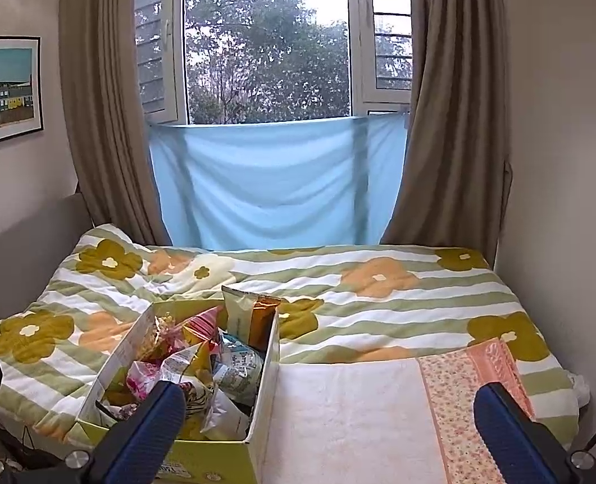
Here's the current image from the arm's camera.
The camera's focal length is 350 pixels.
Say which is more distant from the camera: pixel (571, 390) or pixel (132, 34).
Pixel (132, 34) is more distant.
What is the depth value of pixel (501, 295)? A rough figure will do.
Depth: 86cm.
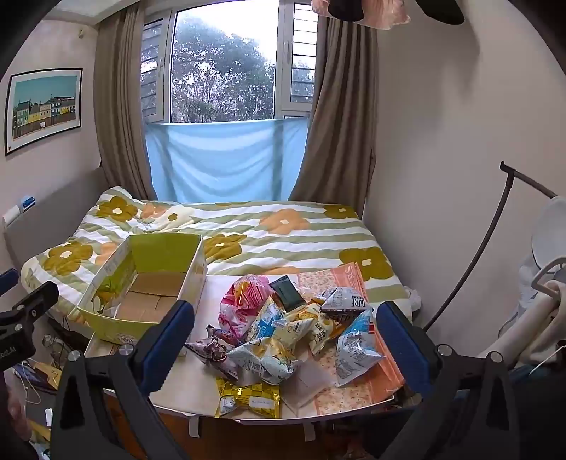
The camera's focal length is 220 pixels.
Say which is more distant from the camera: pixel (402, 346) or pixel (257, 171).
Pixel (257, 171) is more distant.
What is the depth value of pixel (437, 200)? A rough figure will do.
Depth: 64cm.
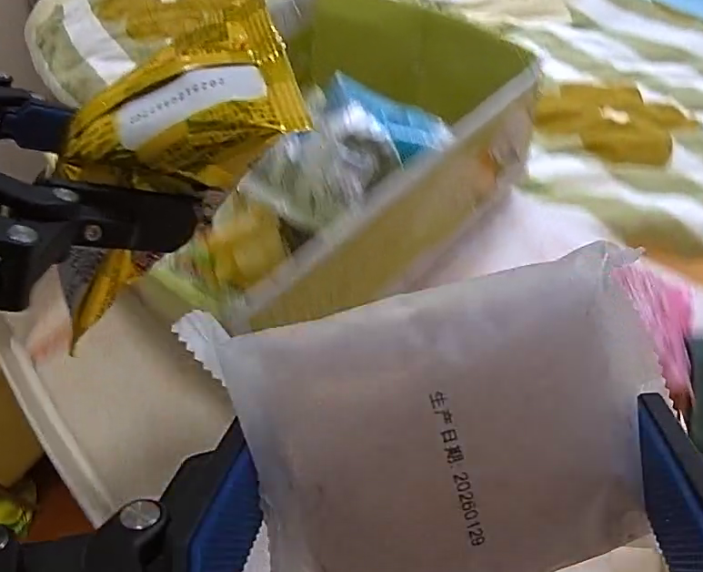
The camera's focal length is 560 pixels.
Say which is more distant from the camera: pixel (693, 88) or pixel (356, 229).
Pixel (693, 88) is more distant.
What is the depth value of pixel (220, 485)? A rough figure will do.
Depth: 9cm.
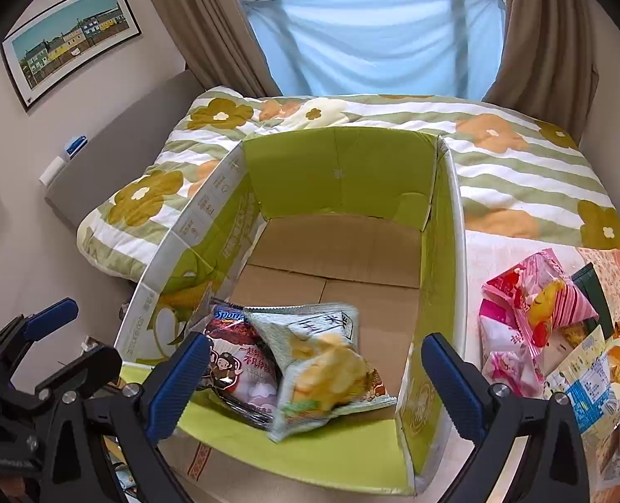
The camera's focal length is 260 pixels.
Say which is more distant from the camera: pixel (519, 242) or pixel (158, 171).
Pixel (158, 171) is more distant.
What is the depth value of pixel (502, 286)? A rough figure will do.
Depth: 17cm.
